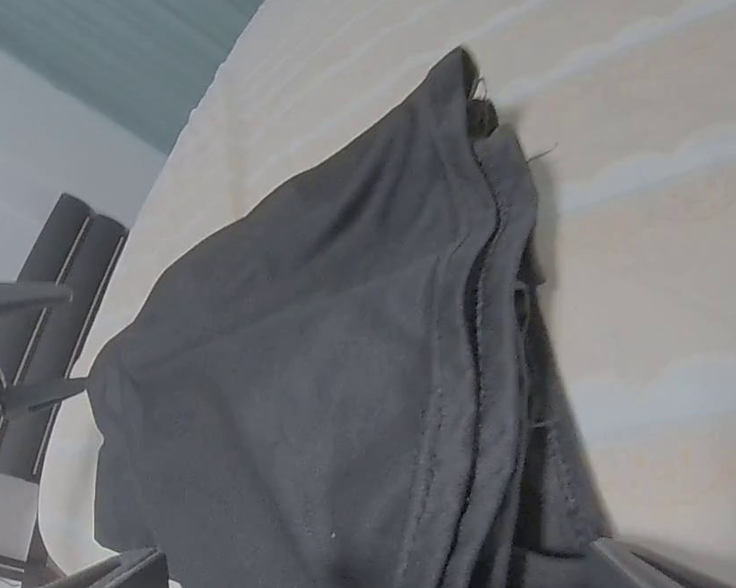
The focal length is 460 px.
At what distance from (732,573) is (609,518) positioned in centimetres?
3.1

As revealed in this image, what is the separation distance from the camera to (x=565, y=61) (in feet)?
0.604

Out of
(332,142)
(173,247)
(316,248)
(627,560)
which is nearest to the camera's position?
(627,560)

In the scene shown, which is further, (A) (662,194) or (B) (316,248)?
(B) (316,248)

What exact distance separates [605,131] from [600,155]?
0.011 meters

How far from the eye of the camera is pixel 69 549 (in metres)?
0.308

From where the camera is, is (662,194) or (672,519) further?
(662,194)

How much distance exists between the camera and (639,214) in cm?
12.9

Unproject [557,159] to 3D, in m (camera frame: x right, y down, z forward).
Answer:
(0.070, -0.050, 0.162)

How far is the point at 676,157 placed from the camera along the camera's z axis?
0.128m

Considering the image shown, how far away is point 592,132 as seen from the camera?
0.156 meters

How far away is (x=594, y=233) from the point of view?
0.137m

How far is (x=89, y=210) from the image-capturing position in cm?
189.5

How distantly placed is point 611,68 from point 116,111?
2.397m

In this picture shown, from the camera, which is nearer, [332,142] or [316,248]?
[316,248]

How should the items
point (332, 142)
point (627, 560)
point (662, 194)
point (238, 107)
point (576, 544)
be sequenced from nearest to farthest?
1. point (627, 560)
2. point (576, 544)
3. point (662, 194)
4. point (332, 142)
5. point (238, 107)

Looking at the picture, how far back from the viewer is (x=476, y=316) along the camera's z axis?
0.438 feet

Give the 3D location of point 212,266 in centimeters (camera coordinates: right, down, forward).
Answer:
(-9.3, -1.7, 26.8)

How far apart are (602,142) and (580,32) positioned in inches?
3.02

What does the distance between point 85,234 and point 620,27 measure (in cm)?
217.5

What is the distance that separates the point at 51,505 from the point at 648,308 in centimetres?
52.9

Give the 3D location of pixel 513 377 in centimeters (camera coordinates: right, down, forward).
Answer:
(3.9, 2.2, 12.0)

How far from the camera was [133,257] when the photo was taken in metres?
0.560
